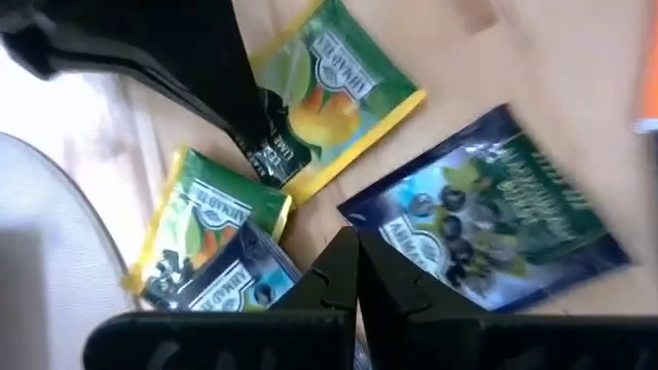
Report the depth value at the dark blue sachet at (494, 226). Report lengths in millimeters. 114 mm
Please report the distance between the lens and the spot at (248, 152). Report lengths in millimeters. 148 mm
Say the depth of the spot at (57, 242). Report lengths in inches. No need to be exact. 7 in
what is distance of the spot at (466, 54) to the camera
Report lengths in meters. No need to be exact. 0.13 m
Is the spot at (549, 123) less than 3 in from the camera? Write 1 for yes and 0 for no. 0
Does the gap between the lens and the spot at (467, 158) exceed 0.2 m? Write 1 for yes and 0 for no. 0
